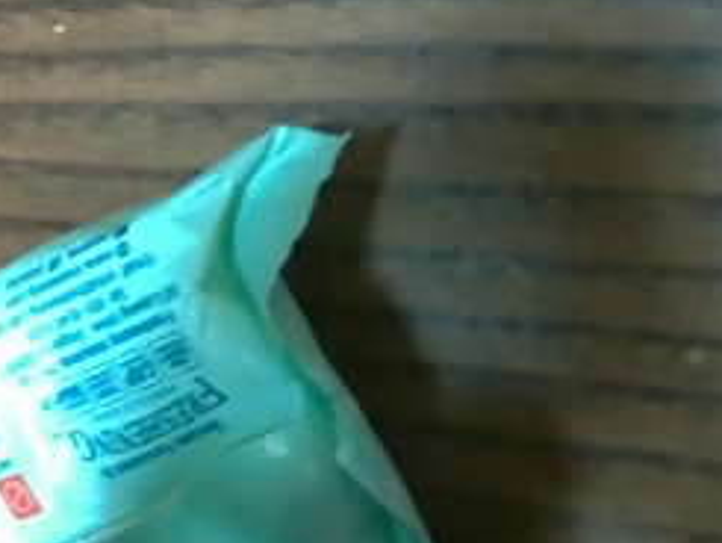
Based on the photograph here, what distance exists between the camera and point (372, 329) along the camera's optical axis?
116mm

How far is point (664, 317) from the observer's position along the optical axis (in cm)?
10.7

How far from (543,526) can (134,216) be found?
0.195 ft

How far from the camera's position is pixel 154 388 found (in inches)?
3.78

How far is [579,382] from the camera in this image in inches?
4.34

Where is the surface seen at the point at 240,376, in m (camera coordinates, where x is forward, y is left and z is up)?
(0.095, 0.012, -0.011)

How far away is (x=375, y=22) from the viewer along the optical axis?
11.3 centimetres

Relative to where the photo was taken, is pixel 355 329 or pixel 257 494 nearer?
pixel 257 494

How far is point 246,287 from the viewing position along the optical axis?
0.314 feet

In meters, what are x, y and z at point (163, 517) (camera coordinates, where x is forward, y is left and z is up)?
(0.096, 0.020, -0.025)

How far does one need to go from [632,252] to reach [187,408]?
0.170 feet

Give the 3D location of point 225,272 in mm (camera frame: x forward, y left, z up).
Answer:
(95, 13, 0)

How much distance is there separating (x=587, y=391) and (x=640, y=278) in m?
0.014

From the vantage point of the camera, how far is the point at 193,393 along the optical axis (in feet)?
0.313

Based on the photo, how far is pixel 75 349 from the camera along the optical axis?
0.321ft

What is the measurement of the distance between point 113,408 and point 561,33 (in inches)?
2.48

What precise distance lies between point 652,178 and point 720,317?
0.017m

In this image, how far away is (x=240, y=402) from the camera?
95 mm

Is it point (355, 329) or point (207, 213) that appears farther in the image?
point (355, 329)

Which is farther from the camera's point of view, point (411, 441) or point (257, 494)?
point (411, 441)

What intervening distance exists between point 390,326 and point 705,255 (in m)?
0.037
